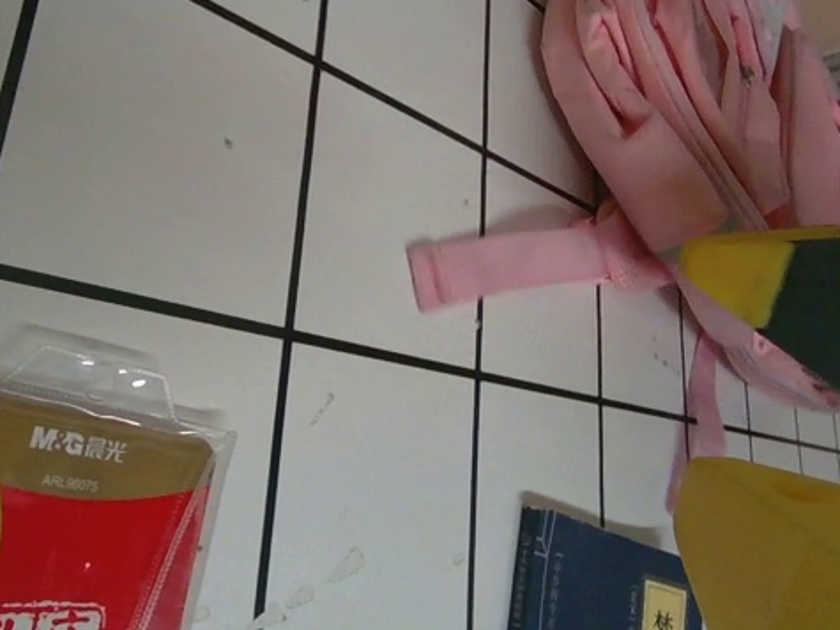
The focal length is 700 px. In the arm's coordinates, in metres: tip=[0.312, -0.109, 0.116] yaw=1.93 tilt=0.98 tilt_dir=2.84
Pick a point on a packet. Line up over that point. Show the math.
Packet: pixel (62, 533)
Where the gripper would land: (45, 455)
Offset right in the image ≈ 0.006 m
Offset up in the image ≈ -0.017 m
Image right, in the arm's axes = (cos(yaw), sin(yaw)) = (cos(1.93), sin(1.93)) = (-0.352, 0.936)
Image up, in the arm's axes = (-sin(yaw), cos(yaw)) = (-0.936, -0.352)
Move = offset right * image right + offset up * image up = 0.006 * (-0.352, 0.936) + (-0.017) * (-0.936, -0.352) = (0.014, 0.012) m
Goal = tip + move = (0.312, -0.109) + (0.014, 0.012) = (0.326, -0.097) m
Distance to move = sqrt(0.014^2 + 0.012^2) = 0.018 m
Lined up to begin with (within 0.02 m)? 0.018 < 0.02, so yes
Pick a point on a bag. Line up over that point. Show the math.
Bag: pixel (681, 55)
Where the gripper would land: (45, 455)
Offset right in the image ≈ 0.284 m
Offset up in the image ≈ 0.187 m
Image right, in the arm's axes = (cos(yaw), sin(yaw)) = (cos(1.93), sin(1.93)) = (-0.352, 0.936)
Image up, in the arm's axes = (-sin(yaw), cos(yaw)) = (-0.936, -0.352)
Move = offset right * image right + offset up * image up = 0.284 * (-0.352, 0.936) + 0.187 * (-0.936, -0.352) = (-0.275, 0.200) m
Goal = tip + move = (0.312, -0.109) + (-0.275, 0.200) = (0.037, 0.091) m
Distance to move = sqrt((-0.275)^2 + 0.200^2) = 0.340 m
Lined up to begin with (within 0.02 m)? 0.340 >= 0.02, so no
